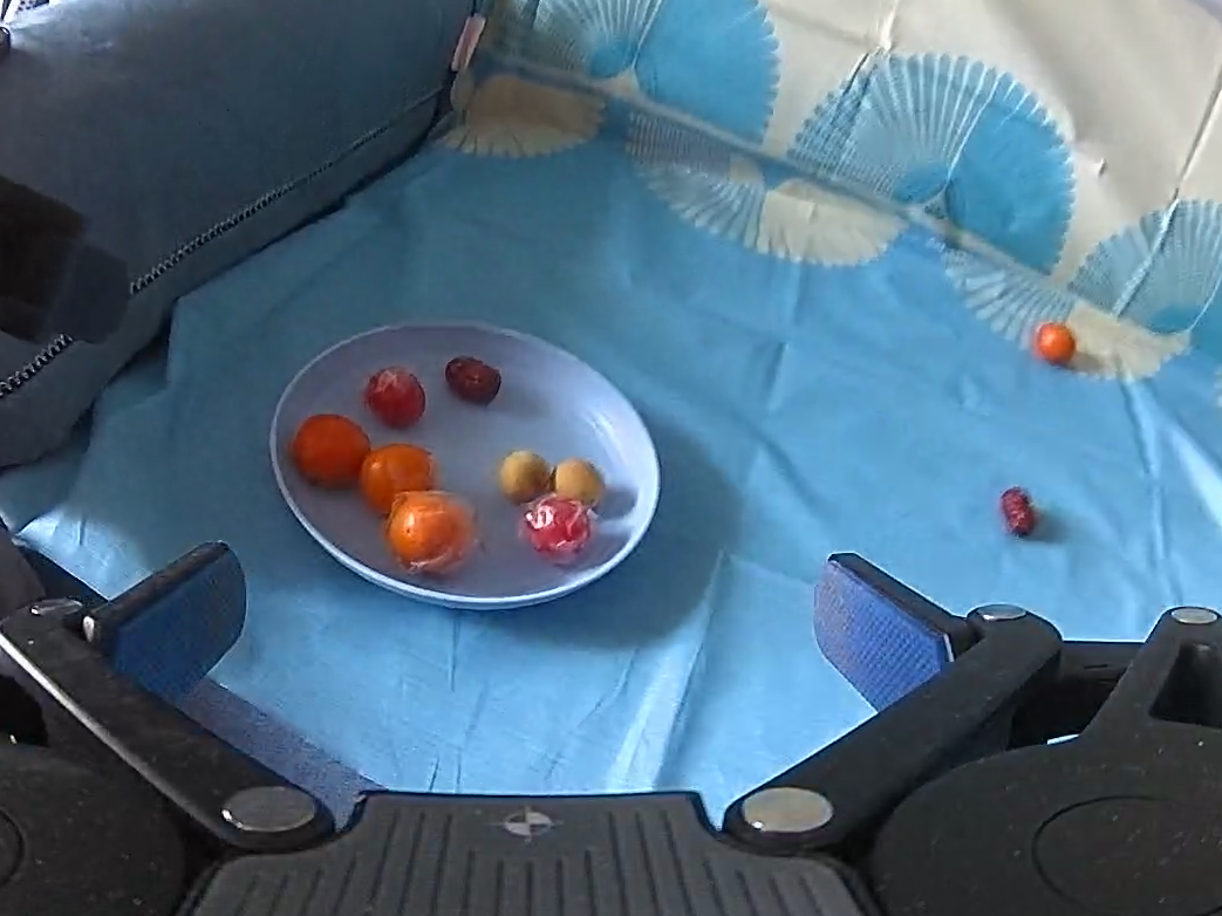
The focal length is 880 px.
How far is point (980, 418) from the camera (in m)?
0.56
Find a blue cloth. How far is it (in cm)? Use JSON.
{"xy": [821, 408], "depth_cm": 54.8}
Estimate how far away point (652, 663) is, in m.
0.38
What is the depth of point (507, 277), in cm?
60.1
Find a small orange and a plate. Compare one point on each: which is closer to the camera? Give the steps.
Small orange: pixel (398, 466), depth ≈ 40.5 cm
Plate: pixel (554, 403), depth ≈ 49.5 cm
Compare the depths: 40.5 < 49.5
Closer: small orange
